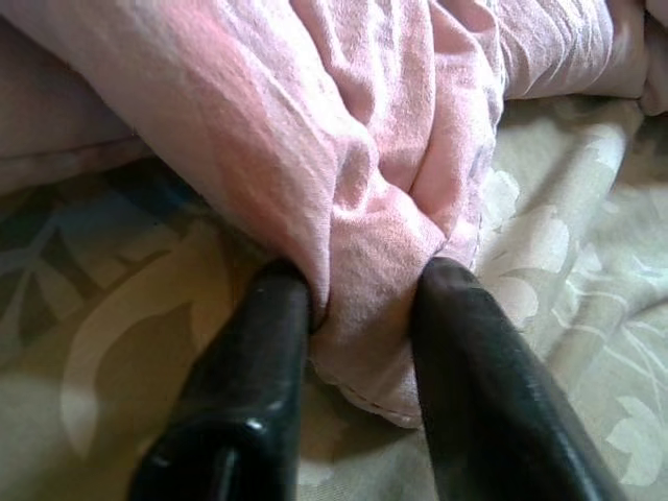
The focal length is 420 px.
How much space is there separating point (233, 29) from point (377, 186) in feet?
0.144

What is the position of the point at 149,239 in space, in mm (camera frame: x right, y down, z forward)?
(-42, -2, 97)

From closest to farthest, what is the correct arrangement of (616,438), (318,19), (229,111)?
(229,111)
(318,19)
(616,438)

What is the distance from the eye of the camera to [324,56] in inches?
3.69

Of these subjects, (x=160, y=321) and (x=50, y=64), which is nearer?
(x=50, y=64)

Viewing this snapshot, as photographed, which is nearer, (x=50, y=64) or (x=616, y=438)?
(x=50, y=64)

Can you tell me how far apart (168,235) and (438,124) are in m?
0.077

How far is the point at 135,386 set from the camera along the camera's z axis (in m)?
0.087

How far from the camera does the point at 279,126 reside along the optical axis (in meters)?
0.072

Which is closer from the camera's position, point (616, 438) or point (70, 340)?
point (70, 340)

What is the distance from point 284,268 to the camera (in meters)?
0.084

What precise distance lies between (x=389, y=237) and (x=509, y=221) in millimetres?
78

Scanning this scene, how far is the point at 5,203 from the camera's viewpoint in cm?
9.0

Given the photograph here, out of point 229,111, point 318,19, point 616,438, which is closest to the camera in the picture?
point 229,111

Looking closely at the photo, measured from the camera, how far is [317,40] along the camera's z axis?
0.093 m

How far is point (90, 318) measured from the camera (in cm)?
8.9

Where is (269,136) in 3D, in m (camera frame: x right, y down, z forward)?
(-0.010, -0.019, 0.071)

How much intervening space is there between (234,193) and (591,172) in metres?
0.160

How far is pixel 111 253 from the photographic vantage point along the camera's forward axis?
0.313 feet

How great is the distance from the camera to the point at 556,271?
0.489ft

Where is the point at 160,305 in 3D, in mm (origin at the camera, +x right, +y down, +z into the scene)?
(-38, 13, 93)

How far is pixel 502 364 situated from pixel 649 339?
156mm
